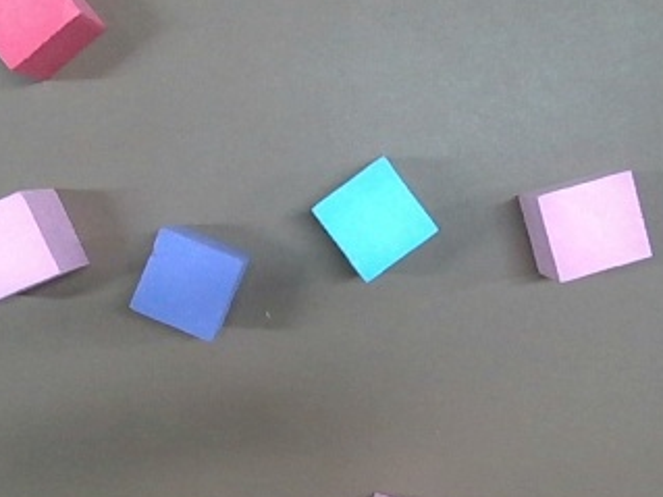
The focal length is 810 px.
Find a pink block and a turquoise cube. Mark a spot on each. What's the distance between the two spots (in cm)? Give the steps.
Pink block: pixel (19, 1), depth ≈ 50.2 cm
Turquoise cube: pixel (370, 217), depth ≈ 52.1 cm
Gap across the image ≈ 25.9 cm
Depth gap = 52.1 - 50.2 = 1.9 cm
Total distance = sqrt(gap across the image^2 + depth gap^2) = sqrt(25.9^2 + 1.9^2) = 26.0 cm
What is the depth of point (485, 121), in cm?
56.9
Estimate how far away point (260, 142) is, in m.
0.573
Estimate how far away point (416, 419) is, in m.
0.599
